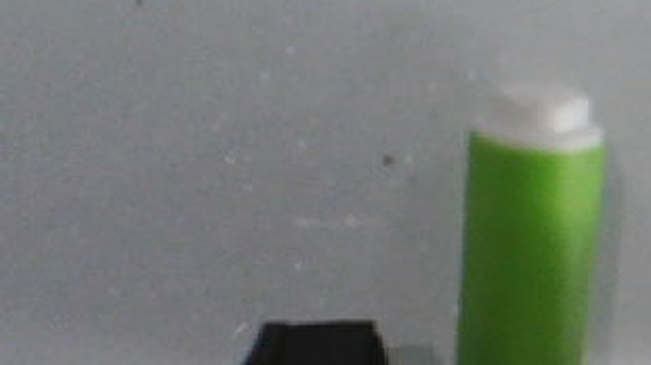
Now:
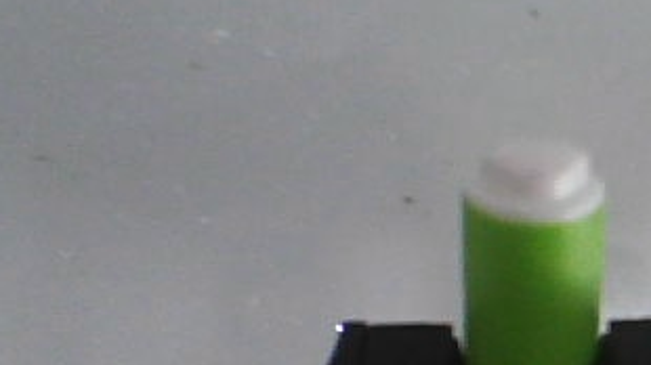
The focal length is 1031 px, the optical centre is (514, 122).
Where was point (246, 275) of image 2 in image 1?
[176, 251]
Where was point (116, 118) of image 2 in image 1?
[15, 67]
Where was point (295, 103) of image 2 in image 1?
[225, 46]
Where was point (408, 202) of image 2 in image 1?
[363, 161]
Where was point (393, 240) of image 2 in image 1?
[348, 206]
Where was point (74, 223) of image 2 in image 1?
out of view
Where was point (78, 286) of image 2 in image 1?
out of view
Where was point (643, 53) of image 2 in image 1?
out of view
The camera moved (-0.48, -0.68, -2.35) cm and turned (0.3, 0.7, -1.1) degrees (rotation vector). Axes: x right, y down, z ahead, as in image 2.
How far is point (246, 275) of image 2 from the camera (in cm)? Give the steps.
Match in image 1: (176, 251)
Lens distortion: small
Corrected for the turn = (176, 251) rotated by (-0.3, -0.7, 1.1) degrees = (159, 250)
Disparity in x = 159 - 246 = -87 px
Pixels from centre = 159 - 514 = -355 px
Depth = (focal length · move right - pixels from centre · move ahead) / disparity = (1031 · (-0.48) - (-355) · (-2.35)) / (-87) = (-494.88 - 834.25) / (-87) = -1329.13 / (-87) = 15.3 cm
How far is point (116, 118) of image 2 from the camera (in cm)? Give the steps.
Match in image 1: (15, 67)
Lens distortion: small
Corrected for the turn = (15, 67) rotated by (-0.3, -0.7, 1.1) degrees = (1, 62)
Disparity in x = 1 - 116 = -115 px
Pixels from centre = 1 - 514 = -513 px
Depth = (focal length · move right - pixels from centre · move ahead) / disparity = (1031 · (-0.48) - (-513) · (-2.35)) / (-115) = (-494.88 - 1205.55) / (-115) = -1700.43 / (-115) = 14.8 cm
